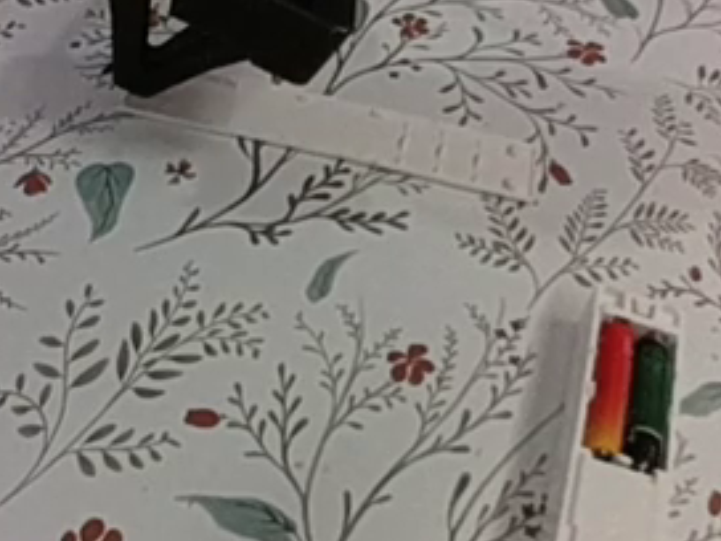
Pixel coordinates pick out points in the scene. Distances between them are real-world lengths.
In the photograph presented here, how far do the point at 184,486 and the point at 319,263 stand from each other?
0.279 feet

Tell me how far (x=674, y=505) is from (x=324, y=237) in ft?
0.444

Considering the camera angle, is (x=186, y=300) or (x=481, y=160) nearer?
(x=186, y=300)

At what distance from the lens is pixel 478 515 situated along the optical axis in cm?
23.5

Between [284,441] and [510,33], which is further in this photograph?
[510,33]

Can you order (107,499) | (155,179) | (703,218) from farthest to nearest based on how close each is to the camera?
1. (703,218)
2. (155,179)
3. (107,499)

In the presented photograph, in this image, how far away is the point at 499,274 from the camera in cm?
28.8

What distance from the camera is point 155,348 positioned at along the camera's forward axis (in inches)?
10.00

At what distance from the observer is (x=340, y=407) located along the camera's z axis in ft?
0.821

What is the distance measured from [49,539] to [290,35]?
0.477 ft

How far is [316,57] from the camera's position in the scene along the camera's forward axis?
0.786 feet

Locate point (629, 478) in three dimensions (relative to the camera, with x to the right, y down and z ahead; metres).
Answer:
(0.069, 0.053, 0.222)

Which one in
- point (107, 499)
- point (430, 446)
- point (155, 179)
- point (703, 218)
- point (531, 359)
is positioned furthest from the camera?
point (703, 218)

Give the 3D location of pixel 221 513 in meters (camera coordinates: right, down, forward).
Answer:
(-0.036, 0.063, 0.226)

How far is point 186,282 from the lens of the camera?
270 mm

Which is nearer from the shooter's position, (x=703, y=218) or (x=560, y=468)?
(x=560, y=468)

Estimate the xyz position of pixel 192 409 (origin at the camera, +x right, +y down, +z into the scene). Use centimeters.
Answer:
(-4.6, 3.8, 24.4)

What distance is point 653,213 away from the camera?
1.030 ft

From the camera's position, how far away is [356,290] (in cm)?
27.7

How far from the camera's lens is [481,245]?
0.294 m

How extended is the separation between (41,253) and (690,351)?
0.683ft

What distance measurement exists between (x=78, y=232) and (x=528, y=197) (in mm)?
152

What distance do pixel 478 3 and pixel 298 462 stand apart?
0.230m
